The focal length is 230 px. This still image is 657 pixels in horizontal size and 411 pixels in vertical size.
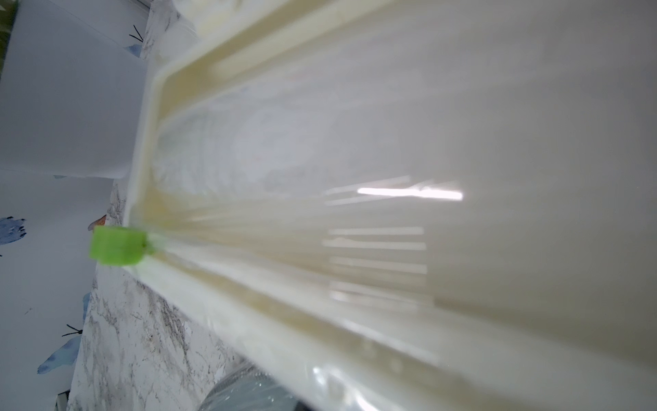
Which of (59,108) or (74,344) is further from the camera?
(74,344)

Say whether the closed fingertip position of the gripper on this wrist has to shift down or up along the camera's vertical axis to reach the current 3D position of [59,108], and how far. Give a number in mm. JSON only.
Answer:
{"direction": "up", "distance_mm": 112}

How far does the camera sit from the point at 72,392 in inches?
15.37

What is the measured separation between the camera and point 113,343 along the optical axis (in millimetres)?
306

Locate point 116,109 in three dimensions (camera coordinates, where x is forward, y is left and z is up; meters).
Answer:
(0.180, 0.168, 0.069)

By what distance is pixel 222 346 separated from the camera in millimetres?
173

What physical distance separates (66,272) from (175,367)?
415mm

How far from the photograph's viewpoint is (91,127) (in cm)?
17.4

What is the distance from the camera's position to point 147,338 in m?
0.251

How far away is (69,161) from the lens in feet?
0.586

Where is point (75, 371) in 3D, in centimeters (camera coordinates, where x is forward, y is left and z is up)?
(39.7, 44.2, -26.9)

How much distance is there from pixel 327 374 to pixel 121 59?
25.5 cm

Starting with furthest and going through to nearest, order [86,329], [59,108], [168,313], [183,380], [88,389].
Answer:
[86,329] > [88,389] > [168,313] > [183,380] > [59,108]

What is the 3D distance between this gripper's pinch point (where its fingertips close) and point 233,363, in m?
0.111

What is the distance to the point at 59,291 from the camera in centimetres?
42.5

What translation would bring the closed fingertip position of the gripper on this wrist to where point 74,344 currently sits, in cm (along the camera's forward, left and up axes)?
(35.0, 49.8, -20.4)

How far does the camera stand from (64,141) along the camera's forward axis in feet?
0.549

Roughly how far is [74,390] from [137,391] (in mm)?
279

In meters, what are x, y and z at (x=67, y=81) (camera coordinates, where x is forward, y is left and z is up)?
(0.157, 0.181, 0.078)

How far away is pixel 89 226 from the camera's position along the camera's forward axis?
44.1 cm

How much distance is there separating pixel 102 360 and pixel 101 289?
0.330 ft

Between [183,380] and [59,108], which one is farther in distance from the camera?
[183,380]

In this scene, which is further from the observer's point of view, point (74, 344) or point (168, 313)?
point (74, 344)

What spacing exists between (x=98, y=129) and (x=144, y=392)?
0.804ft

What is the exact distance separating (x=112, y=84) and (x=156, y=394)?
0.263 m

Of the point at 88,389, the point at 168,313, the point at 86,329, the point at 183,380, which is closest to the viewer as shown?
the point at 183,380
